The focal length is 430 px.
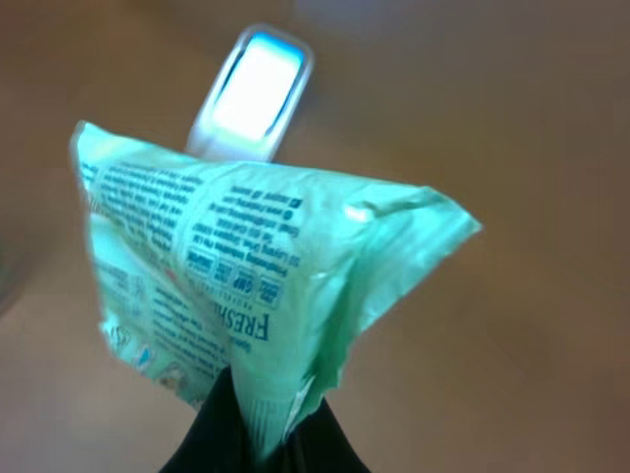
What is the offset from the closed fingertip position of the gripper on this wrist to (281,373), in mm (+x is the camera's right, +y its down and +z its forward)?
(4, -11, -23)

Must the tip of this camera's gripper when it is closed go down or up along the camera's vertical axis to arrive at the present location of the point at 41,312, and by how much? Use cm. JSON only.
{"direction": "down", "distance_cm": 3.6}

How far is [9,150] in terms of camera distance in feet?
1.346

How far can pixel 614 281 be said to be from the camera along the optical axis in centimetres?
55.9

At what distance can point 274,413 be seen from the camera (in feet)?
0.234

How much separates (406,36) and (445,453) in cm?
43.1

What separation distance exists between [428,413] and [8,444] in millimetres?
385

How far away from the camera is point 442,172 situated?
0.548 metres

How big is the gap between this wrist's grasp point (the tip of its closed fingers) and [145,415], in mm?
333

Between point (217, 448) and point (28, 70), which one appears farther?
point (28, 70)

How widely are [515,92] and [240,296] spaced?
0.473 m

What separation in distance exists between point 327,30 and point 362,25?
4.6cm

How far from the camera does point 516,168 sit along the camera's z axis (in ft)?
1.776

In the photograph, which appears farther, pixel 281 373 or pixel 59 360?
pixel 59 360

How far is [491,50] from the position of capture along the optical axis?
439mm

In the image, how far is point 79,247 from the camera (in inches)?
15.67

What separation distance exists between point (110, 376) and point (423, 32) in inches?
18.12

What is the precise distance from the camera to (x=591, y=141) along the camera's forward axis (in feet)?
1.532

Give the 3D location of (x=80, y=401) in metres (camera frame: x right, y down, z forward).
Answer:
(-0.207, 0.146, 0.357)

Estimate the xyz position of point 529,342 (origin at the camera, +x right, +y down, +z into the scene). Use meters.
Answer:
(0.237, 0.118, 0.498)

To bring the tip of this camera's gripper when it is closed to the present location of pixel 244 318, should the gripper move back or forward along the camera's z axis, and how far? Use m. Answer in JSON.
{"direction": "back", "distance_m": 0.021}

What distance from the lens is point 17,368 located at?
350mm

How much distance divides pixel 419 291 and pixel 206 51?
0.383m

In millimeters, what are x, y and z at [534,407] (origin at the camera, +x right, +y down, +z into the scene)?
(231, 181, 473)

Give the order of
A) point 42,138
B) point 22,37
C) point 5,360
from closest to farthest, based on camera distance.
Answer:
point 5,360 → point 42,138 → point 22,37

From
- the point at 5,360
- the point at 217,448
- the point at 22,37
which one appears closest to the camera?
the point at 217,448

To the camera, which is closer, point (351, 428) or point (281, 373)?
point (281, 373)
